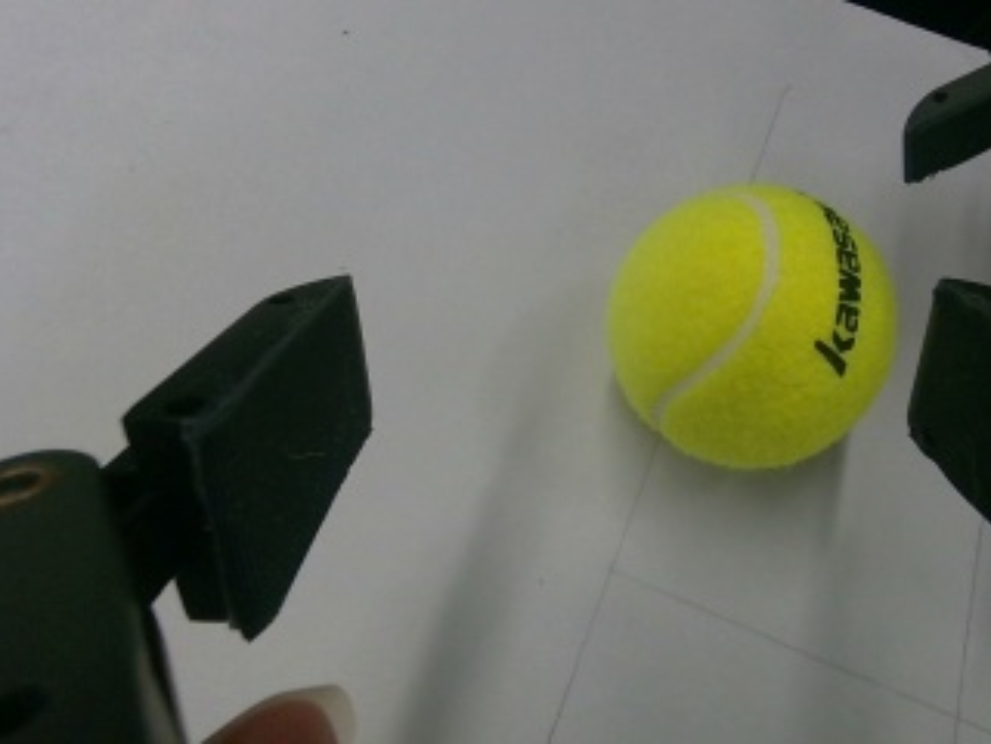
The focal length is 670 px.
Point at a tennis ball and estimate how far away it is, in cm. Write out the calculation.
Position in the image: (750, 305)
Edges: (608, 327), (893, 327)
Size in pixels = 893 − 608 = 285 px
Actual size ≈ 6.1 cm
Distance from the camera = focal length × actual size / size in pixels = 670 × 6.1 / 285 = 14.3 cm
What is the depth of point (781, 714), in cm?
15.9
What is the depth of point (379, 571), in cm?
16.0
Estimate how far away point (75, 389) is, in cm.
16.7
